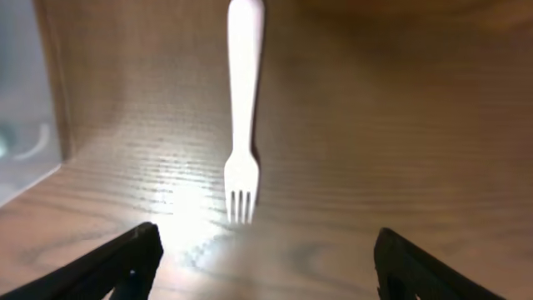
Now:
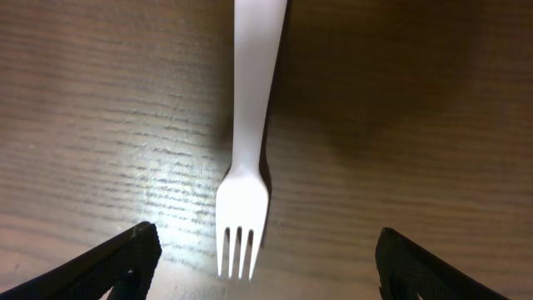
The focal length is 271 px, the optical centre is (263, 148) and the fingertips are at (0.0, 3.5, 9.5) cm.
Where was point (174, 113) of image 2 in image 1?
[195, 118]
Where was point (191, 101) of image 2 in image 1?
[206, 109]
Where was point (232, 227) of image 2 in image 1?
[236, 190]
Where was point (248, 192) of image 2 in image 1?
[245, 167]
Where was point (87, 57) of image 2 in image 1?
[139, 87]
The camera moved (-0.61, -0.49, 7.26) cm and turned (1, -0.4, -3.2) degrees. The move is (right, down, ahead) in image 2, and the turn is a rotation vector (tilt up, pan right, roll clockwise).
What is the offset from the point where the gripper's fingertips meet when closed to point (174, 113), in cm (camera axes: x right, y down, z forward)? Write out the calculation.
Same point in image 1: (195, 118)
Lens distortion: small
Corrected for the turn = (195, 118) rotated by (-1, 0.4, 3.2) degrees = (199, 119)
Disparity in x = 199 - 174 = 25 px
Pixels from centre = 199 - 263 = -64 px
Depth = (focal length * move right - pixels from centre * move ahead) / disparity = (271 * (-0.61) - (-64) * 7.26) / 25 = (-165.31 - (-464.64)) / 25 = 299.33 / 25 = 12.0 cm
Right of the camera = (x - centre x) * depth / focal length = (174 - 263) * 12.0 / 271 = -3.9 cm
Down from the camera = (y - centre y) * depth / focal length = (113 - 148) * 12.0 / 271 = -1.5 cm
Offset = (right, down, depth) - fingertips = (-3.9, -1.5, 12.0) - (0.0, 3.5, 9.5) = (-3.9, -5.0, 2.5) cm
Between the fingers? no
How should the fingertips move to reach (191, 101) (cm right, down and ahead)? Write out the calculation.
Same point in image 1: (206, 109)
Lens distortion: small
Corrected for the turn = (206, 109) rotated by (-1, 0.4, 3.2) degrees = (210, 111)
Disparity in x = 210 - 191 = 19 px
Pixels from centre = 210 - 263 = -53 px
Depth = (focal length * move right - pixels from centre * move ahead) / disparity = (271 * (-0.61) - (-53) * 7.26) / 19 = (-165.31 - (-384.78)) / 19 = 219.47 / 19 = 11.6 cm
Right of the camera = (x - centre x) * depth / focal length = (191 - 263) * 11.6 / 271 = -3.1 cm
Down from the camera = (y - centre y) * depth / focal length = (101 - 148) * 11.6 / 271 = -2.0 cm
Offset = (right, down, depth) - fingertips = (-3.1, -2.0, 11.6) - (0.0, 3.5, 9.5) = (-3.1, -5.5, 2.1) cm
Between the fingers? no
